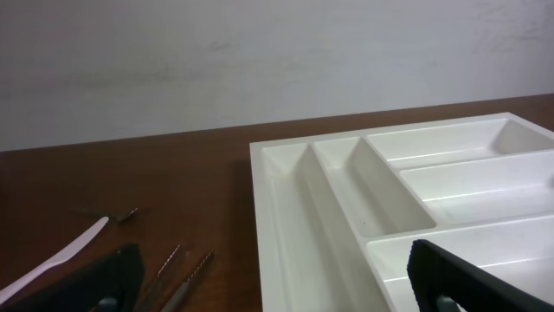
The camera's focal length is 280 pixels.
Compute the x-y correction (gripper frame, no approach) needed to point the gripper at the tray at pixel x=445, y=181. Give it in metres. Right 0.218 metres / down 0.117 metres
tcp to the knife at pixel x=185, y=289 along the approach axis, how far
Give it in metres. 0.121 metres
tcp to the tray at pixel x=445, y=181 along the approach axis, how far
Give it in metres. 0.243 metres
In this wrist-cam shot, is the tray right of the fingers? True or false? True
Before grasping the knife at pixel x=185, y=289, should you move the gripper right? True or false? False
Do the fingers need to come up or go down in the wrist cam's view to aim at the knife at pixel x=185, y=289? Down
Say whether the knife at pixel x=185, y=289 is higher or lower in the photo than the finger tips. Lower
